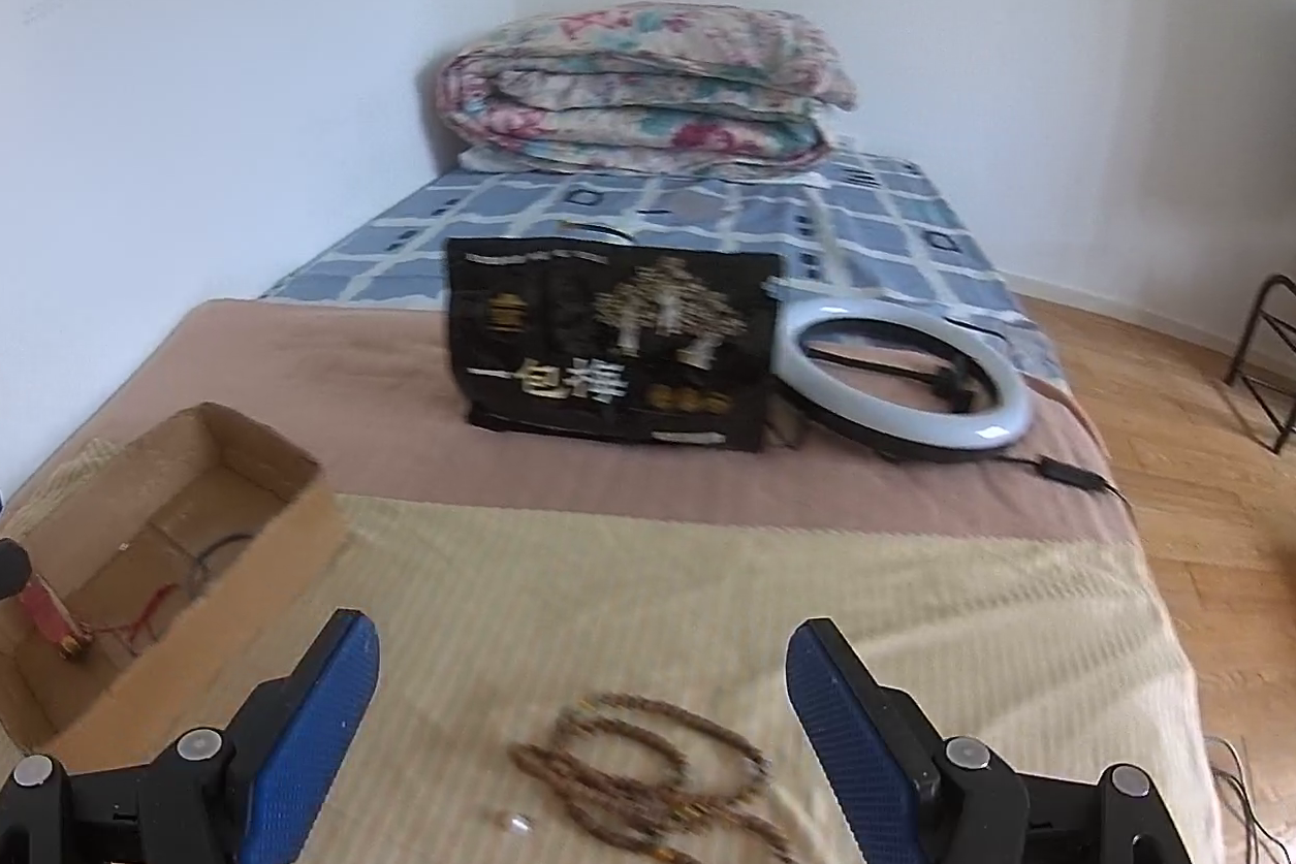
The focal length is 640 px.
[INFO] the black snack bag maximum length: 23 centimetres
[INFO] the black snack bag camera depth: 43 centimetres
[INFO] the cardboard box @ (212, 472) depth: 44 centimetres
